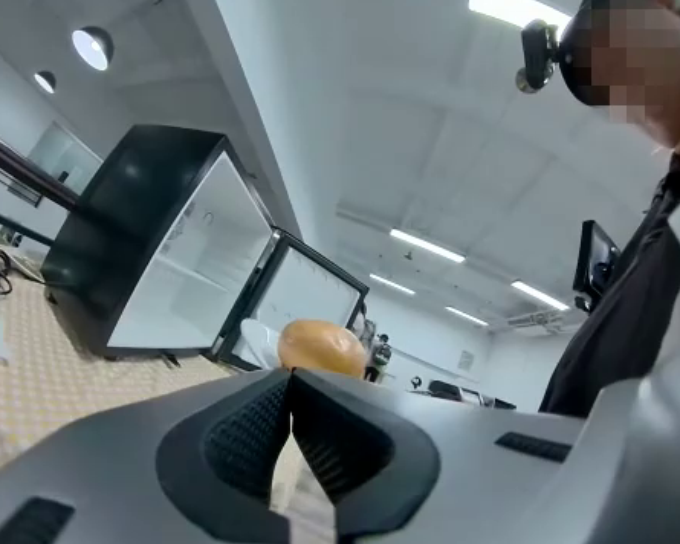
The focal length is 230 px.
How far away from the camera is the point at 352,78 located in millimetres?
2252

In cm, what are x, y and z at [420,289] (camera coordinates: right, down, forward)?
(217.1, 47.9, 625.3)

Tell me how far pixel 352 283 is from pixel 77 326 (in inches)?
32.94

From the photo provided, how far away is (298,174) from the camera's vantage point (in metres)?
2.437

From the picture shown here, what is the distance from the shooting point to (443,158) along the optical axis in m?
2.935

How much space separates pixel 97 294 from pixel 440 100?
3213 mm

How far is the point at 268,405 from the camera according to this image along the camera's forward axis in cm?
8.7

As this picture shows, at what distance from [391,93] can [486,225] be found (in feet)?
8.609

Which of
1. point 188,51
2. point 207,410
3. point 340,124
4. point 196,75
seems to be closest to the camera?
point 207,410

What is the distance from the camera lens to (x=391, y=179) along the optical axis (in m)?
3.614

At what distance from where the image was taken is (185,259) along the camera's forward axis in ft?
2.082

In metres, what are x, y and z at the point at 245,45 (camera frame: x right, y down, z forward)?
(-0.497, -1.381, 0.937)

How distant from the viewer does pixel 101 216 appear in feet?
1.018

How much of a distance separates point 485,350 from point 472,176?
18.487 feet

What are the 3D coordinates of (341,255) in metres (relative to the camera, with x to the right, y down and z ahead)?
(0.048, -0.425, 6.194)

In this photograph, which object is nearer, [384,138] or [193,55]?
[193,55]

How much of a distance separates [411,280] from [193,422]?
6.468m

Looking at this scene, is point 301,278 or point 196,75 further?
point 196,75

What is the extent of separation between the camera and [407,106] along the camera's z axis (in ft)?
7.933

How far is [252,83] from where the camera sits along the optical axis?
1.163 meters

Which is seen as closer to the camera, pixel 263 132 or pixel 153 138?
pixel 153 138

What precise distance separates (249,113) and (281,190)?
989mm

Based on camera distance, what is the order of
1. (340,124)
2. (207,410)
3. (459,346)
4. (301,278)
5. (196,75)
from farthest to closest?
(459,346), (340,124), (196,75), (301,278), (207,410)
